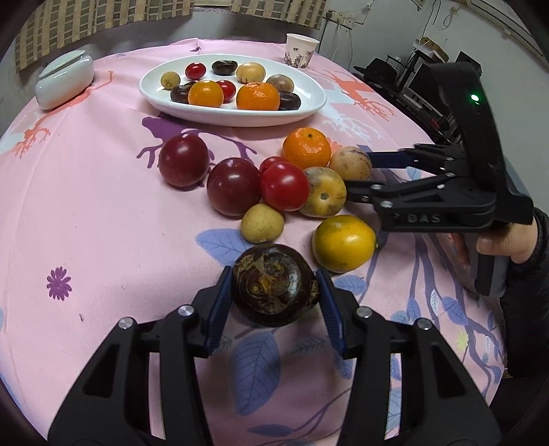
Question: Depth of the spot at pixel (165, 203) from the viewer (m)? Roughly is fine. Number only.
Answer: 0.14

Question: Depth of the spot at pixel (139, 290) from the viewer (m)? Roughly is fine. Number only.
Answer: 0.10

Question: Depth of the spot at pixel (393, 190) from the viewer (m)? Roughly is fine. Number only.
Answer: 0.12

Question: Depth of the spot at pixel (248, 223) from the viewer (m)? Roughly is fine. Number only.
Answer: 0.13

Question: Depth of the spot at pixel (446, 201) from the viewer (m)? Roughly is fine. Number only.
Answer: 0.10

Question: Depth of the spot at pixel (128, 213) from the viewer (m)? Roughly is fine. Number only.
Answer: 0.13

